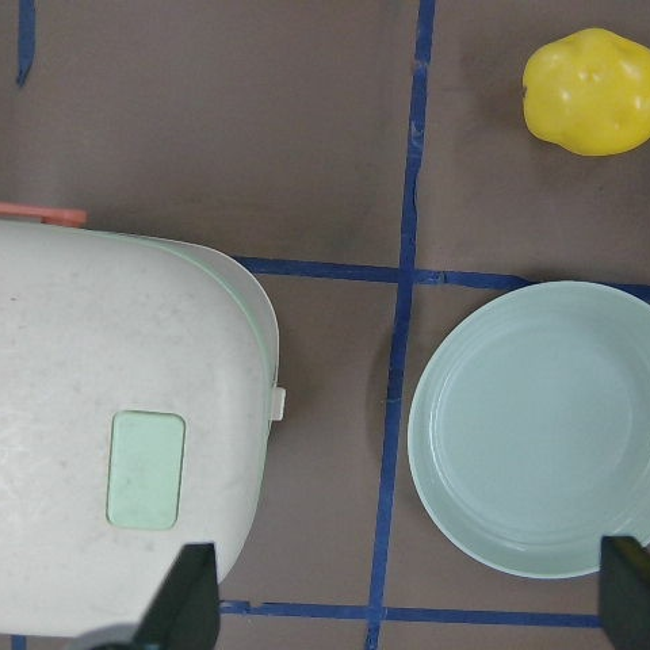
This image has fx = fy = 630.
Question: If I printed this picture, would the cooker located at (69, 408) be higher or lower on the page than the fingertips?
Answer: higher

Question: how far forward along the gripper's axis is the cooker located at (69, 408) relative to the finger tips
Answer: 2.8 inches

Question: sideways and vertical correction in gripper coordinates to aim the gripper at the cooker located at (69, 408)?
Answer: left 4.6 inches; up 0.9 inches

